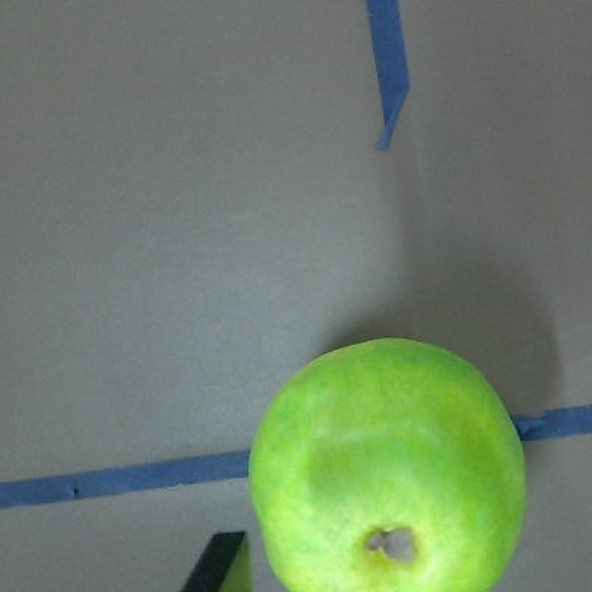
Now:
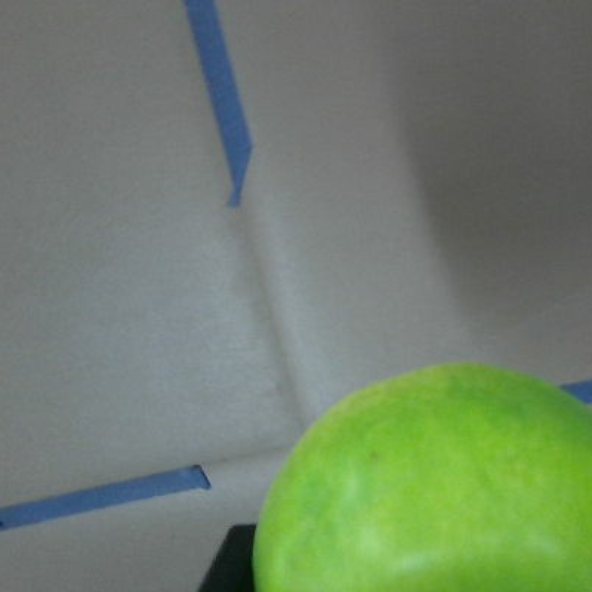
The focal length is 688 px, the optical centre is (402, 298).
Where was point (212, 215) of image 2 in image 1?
[356, 158]
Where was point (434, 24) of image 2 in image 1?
out of view
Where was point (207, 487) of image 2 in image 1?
hidden
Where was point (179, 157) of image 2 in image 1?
[329, 92]
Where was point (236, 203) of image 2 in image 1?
[385, 145]
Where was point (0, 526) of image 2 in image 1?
[76, 494]
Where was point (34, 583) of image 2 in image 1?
[102, 565]
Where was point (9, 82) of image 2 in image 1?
[163, 1]
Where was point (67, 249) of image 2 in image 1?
[196, 185]
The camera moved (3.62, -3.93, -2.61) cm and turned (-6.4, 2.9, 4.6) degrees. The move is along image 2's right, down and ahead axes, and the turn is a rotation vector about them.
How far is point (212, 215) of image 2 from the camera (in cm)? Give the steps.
Same point in image 1: (356, 158)
Lens distortion: small
Corrected for the turn = (356, 158) rotated by (6.4, -2.9, -4.6) degrees = (304, 81)
Parallax in y = 81 - 215 = -134 px
Pixels from centre = 81 - 298 = -217 px
Depth = (focal length * move down - pixels from centre * move ahead) / parallax = (688 * (-3.93) - (-217) * (-2.61)) / (-134) = (-2703.84 - 566.37) / (-134) = -3270.21 / (-134) = 24.4 cm
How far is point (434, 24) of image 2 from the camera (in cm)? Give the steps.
Same point in image 1: out of view, so can't triangulate
Estimated depth ~ 22.4 cm
